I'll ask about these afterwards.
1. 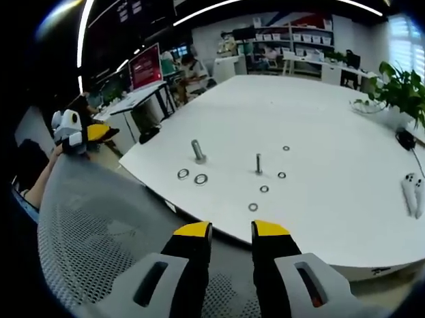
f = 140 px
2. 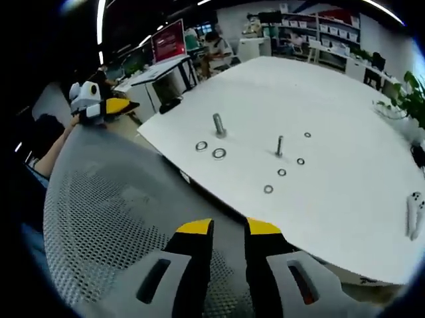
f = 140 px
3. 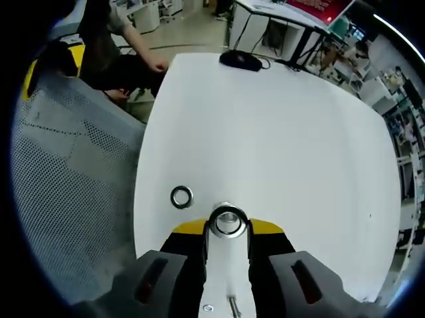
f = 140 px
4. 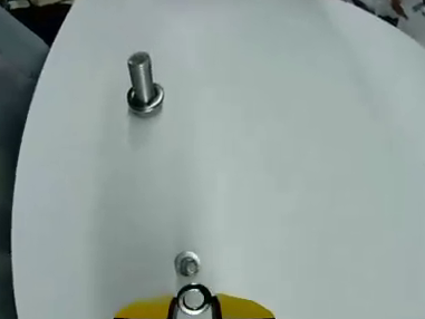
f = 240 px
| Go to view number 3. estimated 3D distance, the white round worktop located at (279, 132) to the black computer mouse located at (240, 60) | 0.220 metres. |
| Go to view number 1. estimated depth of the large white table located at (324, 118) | 0.433 metres. |
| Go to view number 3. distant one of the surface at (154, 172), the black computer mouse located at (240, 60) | The black computer mouse located at (240, 60). |
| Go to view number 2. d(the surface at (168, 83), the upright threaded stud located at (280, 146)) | 2.558 metres. |
